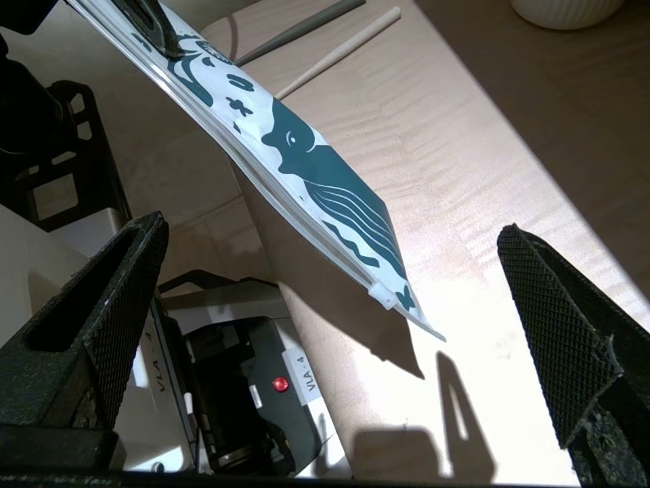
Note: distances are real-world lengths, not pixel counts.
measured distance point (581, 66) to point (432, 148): 137mm
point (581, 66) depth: 359mm
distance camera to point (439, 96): 365mm
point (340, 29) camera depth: 407mm
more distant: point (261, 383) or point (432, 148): point (261, 383)
